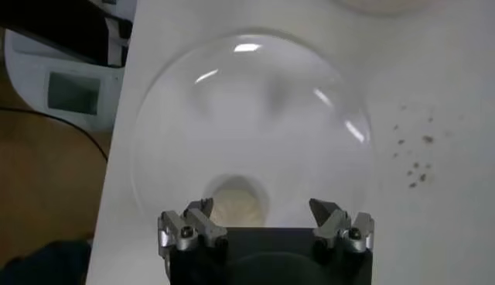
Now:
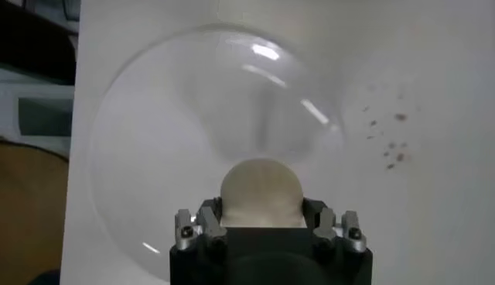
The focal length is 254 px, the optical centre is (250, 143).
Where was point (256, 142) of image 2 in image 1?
[288, 145]
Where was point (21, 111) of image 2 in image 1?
[51, 85]
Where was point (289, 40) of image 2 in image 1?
[331, 52]
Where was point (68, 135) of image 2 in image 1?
[93, 114]
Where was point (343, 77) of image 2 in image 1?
[379, 94]
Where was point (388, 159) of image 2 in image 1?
[412, 177]
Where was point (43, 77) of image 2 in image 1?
[77, 55]
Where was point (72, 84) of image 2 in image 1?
[102, 65]
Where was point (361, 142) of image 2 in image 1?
[388, 159]
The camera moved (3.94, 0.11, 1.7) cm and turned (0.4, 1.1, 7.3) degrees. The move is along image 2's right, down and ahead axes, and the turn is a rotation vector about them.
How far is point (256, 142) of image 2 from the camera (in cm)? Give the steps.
Match in image 1: (288, 145)
Lens distortion: small
Without the rotation = (288, 145) rotated by (-0.4, -1.1, -7.3) degrees = (283, 142)
Disparity in x = 283 - 256 = 27 px
Pixels from centre = 283 - 250 = 33 px
Depth = (focal length · move right - pixels from centre · move ahead) / disparity = (254 · 3.94 - 33 · 1.7) / 27 = (1000.76 - 56.1) / 27 = 944.66 / 27 = 35.0 cm
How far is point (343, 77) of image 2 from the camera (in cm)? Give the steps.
Match in image 1: (379, 94)
Lens distortion: small
Without the rotation = (379, 94) rotated by (-0.4, -1.1, -7.3) degrees = (366, 81)
Disparity in x = 366 - 343 = 23 px
Pixels from centre = 366 - 250 = 116 px
Depth = (focal length · move right - pixels from centre · move ahead) / disparity = (254 · 3.94 - 116 · 1.7) / 23 = (1000.76 - 197.2) / 23 = 803.56 / 23 = 34.9 cm
